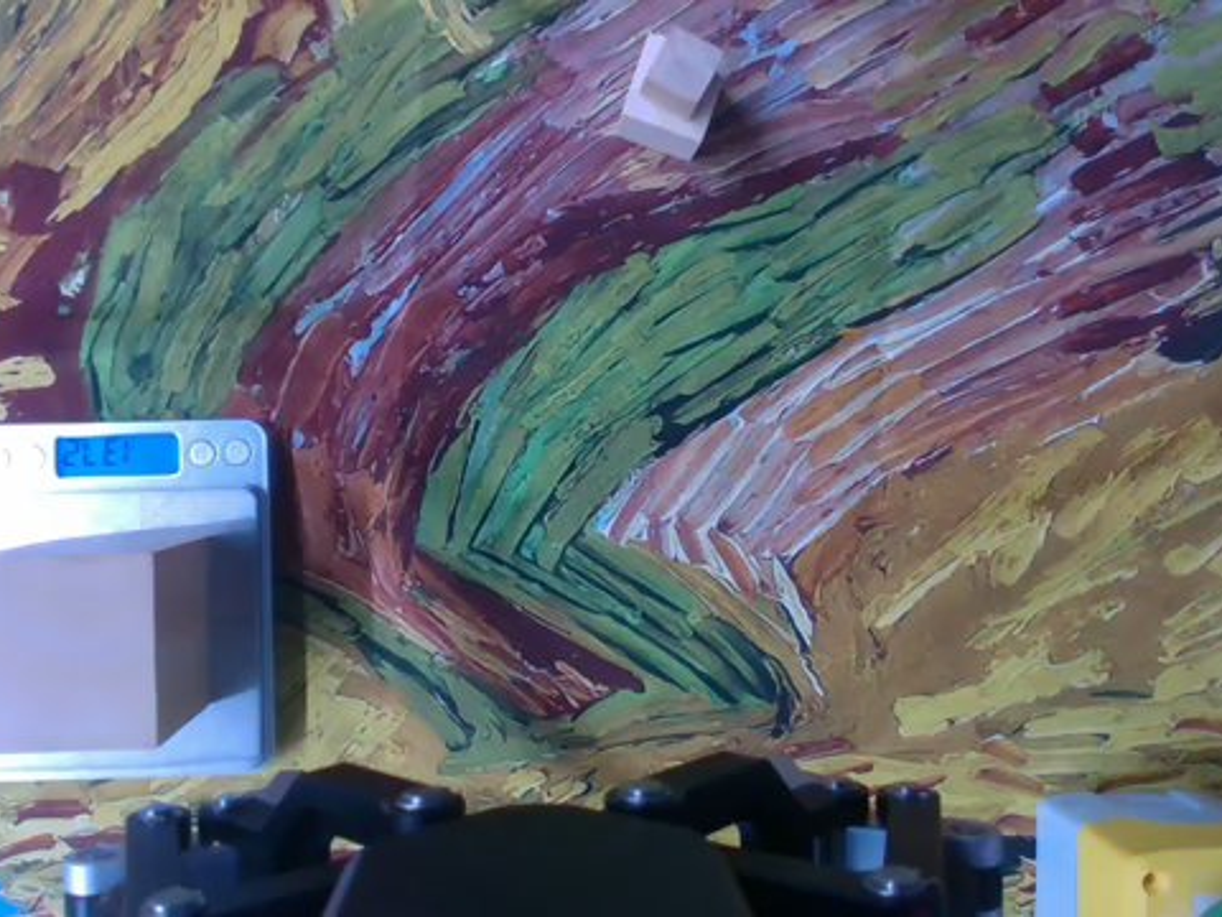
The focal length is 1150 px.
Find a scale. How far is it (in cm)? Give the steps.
Location: (80, 485)
Endpoints: (114, 424), (119, 776)
Apparent size = √((119 − 114)² + (776 − 424)²) = 352 px
Real size ≈ 12.4 cm
Depth = focal length × real size / apparent size = 1150 × 12.4 / 352 = 40.5 cm
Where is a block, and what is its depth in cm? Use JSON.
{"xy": [85, 607], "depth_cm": 34.0}
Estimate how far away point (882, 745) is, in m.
0.421
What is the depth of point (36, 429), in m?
0.406
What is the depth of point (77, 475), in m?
0.404
